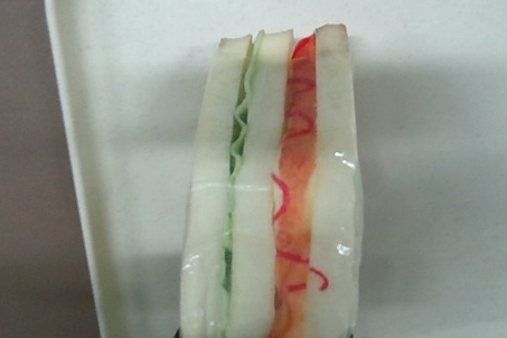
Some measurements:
1. As seen by the hand camera, should the hand move up or down to line up on the sandwich located at (273, 274)?
up
2. How much do the fingers need to go left or right to get in line with the sandwich located at (273, 274)? Report lengths in millimeters.
right 4 mm
